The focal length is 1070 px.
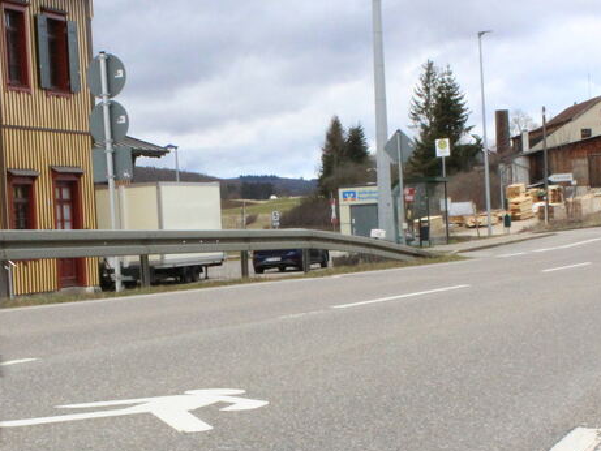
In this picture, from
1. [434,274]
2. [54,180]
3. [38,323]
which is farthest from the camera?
[54,180]

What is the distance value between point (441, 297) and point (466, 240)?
3706cm

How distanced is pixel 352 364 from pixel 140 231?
9.50 metres

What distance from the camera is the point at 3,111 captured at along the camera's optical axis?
932 inches

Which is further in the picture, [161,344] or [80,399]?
[161,344]

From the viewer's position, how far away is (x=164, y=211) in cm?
2731

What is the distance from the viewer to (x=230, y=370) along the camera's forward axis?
22.3 feet

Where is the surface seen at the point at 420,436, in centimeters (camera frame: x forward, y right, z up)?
(483, 54, -95)

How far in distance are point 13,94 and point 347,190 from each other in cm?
2158

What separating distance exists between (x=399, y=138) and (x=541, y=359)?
18370 mm

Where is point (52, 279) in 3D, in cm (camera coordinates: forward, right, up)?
(2476, -575, -126)

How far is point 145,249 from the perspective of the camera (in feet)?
51.9

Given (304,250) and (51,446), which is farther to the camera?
(304,250)

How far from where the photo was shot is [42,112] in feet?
82.0

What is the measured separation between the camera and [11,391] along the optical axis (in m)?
6.09

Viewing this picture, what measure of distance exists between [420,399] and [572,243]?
3355 centimetres

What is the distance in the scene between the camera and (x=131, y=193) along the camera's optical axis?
91.0 ft

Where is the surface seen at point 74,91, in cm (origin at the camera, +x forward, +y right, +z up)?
(2610, -552, 327)

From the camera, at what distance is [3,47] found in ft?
78.0

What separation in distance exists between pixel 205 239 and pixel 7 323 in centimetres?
710

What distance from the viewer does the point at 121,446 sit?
456cm

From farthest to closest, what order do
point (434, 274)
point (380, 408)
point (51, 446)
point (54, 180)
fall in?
point (54, 180)
point (434, 274)
point (380, 408)
point (51, 446)

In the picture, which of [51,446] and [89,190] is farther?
[89,190]
